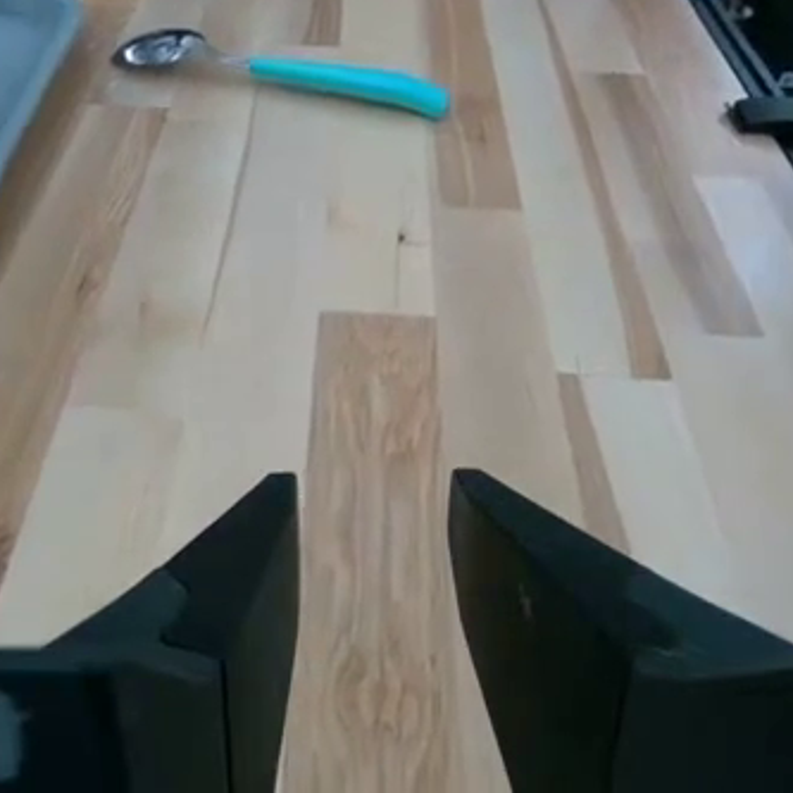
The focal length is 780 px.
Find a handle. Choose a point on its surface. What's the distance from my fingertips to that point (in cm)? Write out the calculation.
Where the fingertips would meet: at (384, 510), depth ≈ 11.0 cm
Handle: at (379, 86), depth ≈ 40.4 cm
Forward = object depth - fingertip depth = 40.4 - 11.0 = 29.4 cm
Right of the fingertips ≈ 2.5 cm
Down from the fingertips ≈ -17.0 cm
Total distance = √(forward² + right² + down²) = √(29.4² + 2.5² + (-17.0)²) = 34.1 cm
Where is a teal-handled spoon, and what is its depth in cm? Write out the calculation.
Location: (172, 46)
Edges: (124, 43), (449, 96)
Span in the image = √((449 - 124)² + (96 - 43)²) = 329 px
Physical span ≈ 19.0 cm
Distance from the camera = focal length · physical span / span in the image = 780 · 19.0 / 329 = 45.0 cm
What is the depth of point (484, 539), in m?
0.089
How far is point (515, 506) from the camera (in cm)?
9.3
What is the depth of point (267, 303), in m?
0.310
